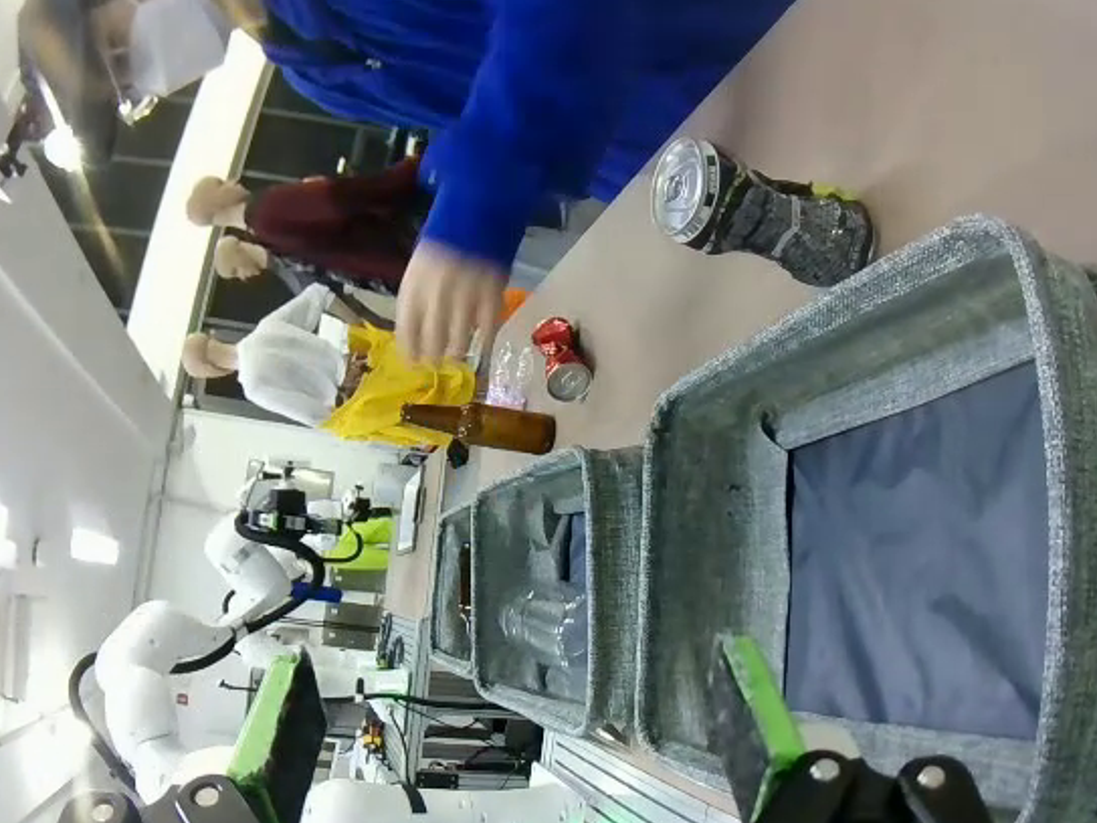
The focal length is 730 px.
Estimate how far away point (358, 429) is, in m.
2.747
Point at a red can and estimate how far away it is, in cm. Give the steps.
Location: (554, 336)
Endpoints: (549, 318), (574, 399)
Apparent size = √((574 − 549)² + (399 − 318)²) = 85 px
Actual size ≈ 10.5 cm
Distance = focal length × actual size / apparent size = 730 × 10.5 / 85 = 90.2 cm
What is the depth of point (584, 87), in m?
0.495
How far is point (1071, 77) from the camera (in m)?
0.228
